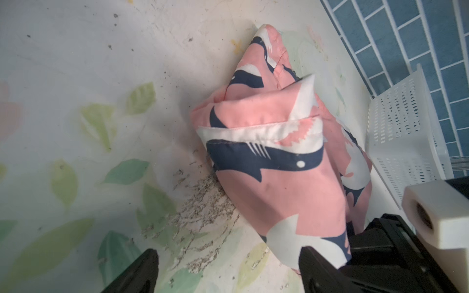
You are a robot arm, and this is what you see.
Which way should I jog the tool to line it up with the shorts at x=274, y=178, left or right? right
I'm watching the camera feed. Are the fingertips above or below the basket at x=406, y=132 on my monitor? below
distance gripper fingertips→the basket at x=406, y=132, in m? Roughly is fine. 0.44 m
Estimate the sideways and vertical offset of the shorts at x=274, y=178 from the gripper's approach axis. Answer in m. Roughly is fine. right 0.03 m, then up 0.03 m
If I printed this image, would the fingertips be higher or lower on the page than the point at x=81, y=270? higher
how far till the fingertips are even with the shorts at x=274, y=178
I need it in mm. 26 mm
